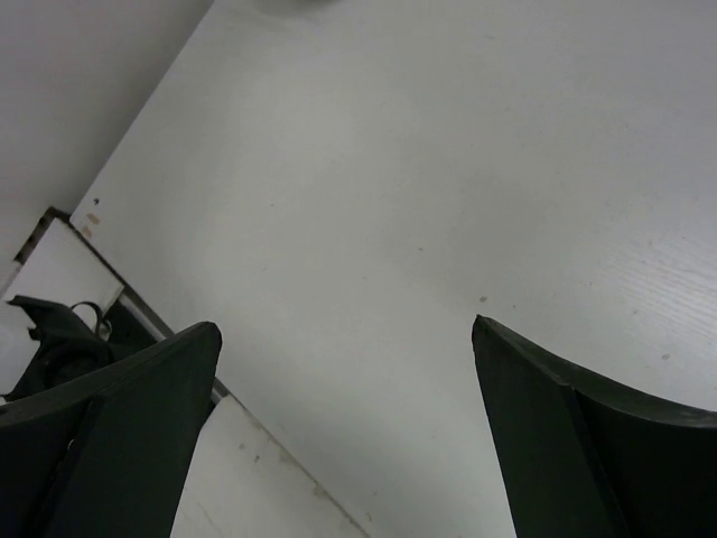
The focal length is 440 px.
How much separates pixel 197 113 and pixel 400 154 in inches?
11.36

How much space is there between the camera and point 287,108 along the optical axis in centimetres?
49.6

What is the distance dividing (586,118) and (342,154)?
0.734 feet

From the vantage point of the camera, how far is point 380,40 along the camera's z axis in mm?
469

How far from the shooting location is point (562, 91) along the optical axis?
0.377 meters

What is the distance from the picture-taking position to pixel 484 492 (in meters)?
0.323

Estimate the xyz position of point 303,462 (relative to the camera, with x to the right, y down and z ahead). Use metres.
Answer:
(-0.050, 0.166, 0.384)

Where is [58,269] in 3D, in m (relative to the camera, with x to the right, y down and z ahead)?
(-0.400, -0.003, 0.581)

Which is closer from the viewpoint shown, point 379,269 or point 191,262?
point 379,269

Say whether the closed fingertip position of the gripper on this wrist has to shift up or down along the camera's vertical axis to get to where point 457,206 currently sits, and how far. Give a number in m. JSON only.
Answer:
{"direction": "up", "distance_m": 0.076}

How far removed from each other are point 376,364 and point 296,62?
35.8cm

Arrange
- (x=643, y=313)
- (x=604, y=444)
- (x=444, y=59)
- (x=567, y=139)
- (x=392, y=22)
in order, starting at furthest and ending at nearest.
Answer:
1. (x=392, y=22)
2. (x=444, y=59)
3. (x=567, y=139)
4. (x=643, y=313)
5. (x=604, y=444)

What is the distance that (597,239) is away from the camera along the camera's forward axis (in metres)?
0.337

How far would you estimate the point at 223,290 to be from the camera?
466 mm

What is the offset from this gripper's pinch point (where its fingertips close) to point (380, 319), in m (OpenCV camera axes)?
(0.023, 0.023, 0.240)

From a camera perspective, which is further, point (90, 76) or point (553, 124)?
point (90, 76)

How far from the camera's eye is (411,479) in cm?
34.5

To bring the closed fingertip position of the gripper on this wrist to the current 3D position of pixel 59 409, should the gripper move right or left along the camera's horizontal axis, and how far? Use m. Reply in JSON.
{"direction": "left", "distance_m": 0.047}

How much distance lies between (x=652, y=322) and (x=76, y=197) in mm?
715

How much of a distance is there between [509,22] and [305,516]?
481 millimetres

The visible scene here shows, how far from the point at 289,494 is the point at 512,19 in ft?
1.568

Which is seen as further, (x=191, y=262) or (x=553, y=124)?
(x=191, y=262)

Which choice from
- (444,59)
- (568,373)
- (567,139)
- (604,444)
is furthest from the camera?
(444,59)

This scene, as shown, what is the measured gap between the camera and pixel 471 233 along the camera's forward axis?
0.377m

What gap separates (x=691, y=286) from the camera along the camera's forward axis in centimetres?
30.5

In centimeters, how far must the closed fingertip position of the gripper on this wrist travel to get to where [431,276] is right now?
24.2

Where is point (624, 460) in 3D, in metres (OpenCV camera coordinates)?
(0.038, 0.027, 0.064)
